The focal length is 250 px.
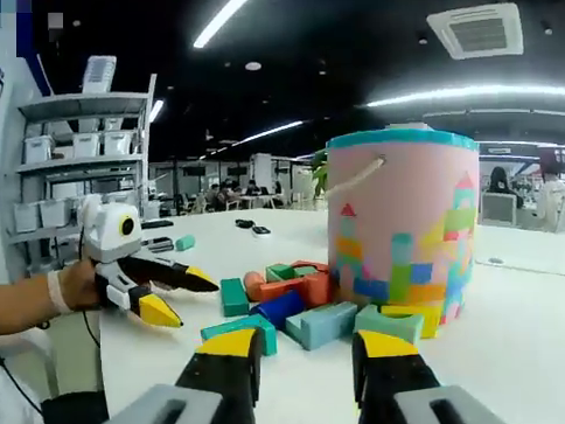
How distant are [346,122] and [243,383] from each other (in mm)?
5627

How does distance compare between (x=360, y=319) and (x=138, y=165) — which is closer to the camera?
(x=360, y=319)

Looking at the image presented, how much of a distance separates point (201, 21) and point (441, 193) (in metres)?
2.87

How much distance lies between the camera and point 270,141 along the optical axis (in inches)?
224.46

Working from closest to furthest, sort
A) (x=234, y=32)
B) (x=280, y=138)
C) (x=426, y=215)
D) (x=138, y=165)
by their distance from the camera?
(x=426, y=215) < (x=138, y=165) < (x=234, y=32) < (x=280, y=138)

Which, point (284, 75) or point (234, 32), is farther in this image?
point (284, 75)

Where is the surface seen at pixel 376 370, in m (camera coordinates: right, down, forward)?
(0.031, 0.054, 0.066)

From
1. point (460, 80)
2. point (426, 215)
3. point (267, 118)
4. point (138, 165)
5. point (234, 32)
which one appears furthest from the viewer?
point (267, 118)

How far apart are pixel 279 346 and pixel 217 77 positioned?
3.97 meters

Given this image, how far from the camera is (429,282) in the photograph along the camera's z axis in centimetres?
19.3

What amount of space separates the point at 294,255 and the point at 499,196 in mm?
2475

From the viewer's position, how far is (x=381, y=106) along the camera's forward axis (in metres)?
4.31

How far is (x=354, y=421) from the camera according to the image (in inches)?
4.19

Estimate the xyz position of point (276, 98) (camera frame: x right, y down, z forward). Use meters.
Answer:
(-0.139, -2.102, 4.208)

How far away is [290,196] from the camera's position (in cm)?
560.7

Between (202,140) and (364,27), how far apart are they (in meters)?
4.33

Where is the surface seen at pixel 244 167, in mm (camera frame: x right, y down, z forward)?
(-920, -1075, 5828)

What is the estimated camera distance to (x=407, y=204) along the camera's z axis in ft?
0.64

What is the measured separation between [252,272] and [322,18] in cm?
268.1

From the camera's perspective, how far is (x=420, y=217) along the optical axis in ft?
0.63

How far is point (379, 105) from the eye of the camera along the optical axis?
417.2 cm

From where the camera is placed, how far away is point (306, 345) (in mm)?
194

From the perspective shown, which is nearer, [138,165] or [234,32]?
[138,165]
